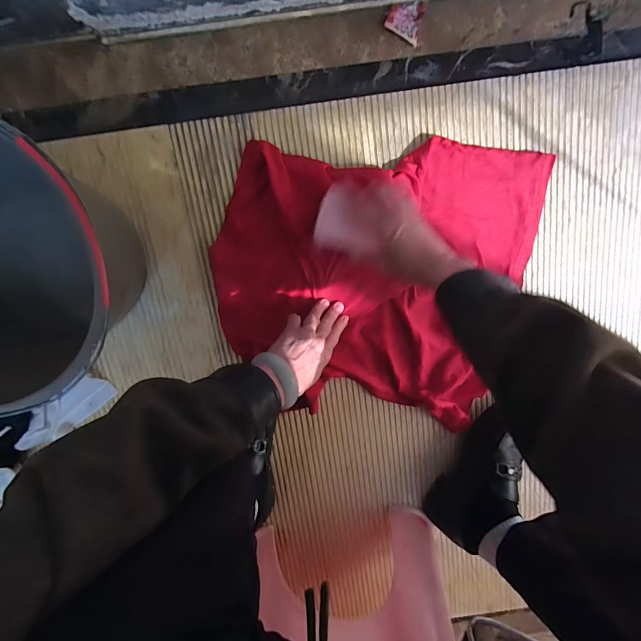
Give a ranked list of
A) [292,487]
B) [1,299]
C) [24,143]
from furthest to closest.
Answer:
1. [292,487]
2. [1,299]
3. [24,143]

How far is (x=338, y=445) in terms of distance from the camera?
1.738 ft

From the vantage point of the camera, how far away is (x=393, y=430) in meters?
0.53

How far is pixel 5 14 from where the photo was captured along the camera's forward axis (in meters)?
0.37

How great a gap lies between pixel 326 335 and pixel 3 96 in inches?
20.06

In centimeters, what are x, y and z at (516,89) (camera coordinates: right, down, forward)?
(25.3, -29.9, 44.0)

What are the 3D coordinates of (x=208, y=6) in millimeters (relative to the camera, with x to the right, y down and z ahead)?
(-131, -368, 399)

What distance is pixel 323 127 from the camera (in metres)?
0.44

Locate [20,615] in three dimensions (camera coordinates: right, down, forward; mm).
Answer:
(-129, 126, 146)

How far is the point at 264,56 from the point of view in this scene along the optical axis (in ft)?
1.43

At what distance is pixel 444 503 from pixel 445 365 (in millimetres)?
223

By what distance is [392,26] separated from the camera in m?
0.43

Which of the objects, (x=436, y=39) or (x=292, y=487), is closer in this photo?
(x=436, y=39)

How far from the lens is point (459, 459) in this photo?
524 mm

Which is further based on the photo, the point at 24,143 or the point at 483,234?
the point at 483,234

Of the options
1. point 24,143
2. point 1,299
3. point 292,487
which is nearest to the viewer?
point 24,143

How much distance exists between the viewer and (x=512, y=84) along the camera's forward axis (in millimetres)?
440

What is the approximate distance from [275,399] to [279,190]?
24.9 cm

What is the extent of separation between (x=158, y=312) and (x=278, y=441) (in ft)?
0.84

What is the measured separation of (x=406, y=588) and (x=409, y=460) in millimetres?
163

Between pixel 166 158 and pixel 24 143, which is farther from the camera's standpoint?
pixel 166 158

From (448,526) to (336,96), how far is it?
63.1 centimetres

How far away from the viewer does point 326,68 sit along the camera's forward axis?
0.44 m
